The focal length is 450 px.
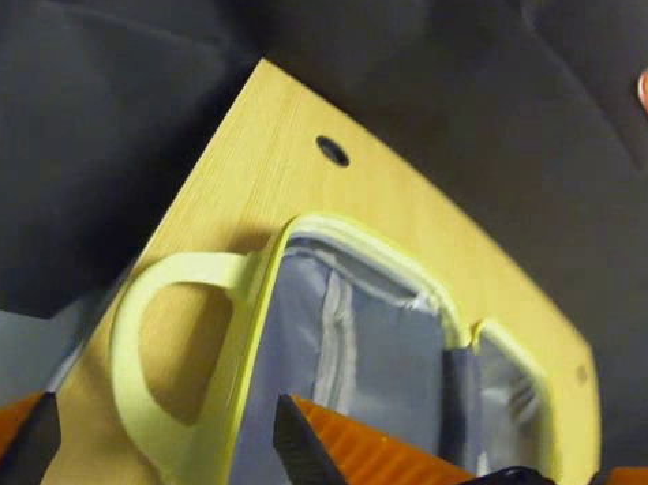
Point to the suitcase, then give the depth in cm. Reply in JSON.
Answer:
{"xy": [362, 363], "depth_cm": 33.0}

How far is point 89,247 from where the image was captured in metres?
0.76

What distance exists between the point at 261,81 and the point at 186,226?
370mm

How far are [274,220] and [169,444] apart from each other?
0.27 meters

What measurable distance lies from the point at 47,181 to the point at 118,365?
58.4 centimetres

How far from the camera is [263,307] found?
0.23 m

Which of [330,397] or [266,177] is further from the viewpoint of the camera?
[266,177]

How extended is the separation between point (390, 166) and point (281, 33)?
290mm

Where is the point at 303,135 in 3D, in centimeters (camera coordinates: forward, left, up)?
(57.2, 2.2, 16.1)

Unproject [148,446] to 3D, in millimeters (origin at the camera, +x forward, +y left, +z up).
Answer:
(166, 70, -106)

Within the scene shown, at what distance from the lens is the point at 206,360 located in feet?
0.83

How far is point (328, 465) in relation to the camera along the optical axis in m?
0.11

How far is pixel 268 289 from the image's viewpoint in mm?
246

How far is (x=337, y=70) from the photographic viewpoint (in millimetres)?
624

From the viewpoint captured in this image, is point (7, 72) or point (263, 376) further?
point (7, 72)

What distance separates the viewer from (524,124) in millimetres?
643

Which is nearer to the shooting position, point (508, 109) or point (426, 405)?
point (426, 405)

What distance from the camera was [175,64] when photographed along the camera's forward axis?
57.8 cm
